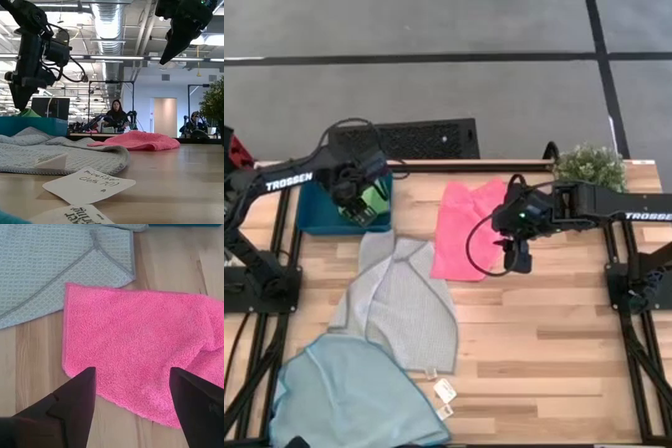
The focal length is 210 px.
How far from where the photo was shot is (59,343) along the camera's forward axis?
30.1 cm

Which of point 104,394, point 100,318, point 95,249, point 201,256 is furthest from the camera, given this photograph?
point 201,256

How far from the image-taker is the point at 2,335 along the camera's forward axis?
293 mm

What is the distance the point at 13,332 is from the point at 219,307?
0.318m

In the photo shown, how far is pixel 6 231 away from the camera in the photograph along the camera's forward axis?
330 millimetres

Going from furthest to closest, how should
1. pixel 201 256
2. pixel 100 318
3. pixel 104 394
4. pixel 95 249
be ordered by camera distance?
pixel 201 256, pixel 95 249, pixel 100 318, pixel 104 394

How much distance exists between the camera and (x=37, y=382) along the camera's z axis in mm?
283

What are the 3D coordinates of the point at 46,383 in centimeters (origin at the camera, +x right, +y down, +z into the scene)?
(-8.9, 6.4, 28.4)

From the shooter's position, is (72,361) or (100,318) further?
(100,318)

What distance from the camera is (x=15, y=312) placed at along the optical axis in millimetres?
298

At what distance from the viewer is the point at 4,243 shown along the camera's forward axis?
325 millimetres

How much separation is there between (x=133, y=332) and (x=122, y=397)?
0.094 meters

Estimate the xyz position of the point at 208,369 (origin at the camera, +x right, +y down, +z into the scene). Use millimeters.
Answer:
(142, 49, 306)

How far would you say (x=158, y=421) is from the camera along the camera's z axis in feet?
0.932

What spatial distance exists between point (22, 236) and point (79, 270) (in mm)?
106

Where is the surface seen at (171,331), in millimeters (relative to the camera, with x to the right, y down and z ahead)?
(90, -6, 319)

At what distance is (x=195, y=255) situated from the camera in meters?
0.372

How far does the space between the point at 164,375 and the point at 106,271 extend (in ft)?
0.594

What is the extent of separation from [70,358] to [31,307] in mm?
94

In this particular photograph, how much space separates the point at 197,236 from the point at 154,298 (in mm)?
161

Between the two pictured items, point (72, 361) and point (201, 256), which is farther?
point (201, 256)

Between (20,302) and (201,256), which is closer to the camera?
(20,302)

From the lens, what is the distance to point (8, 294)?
0.305 meters
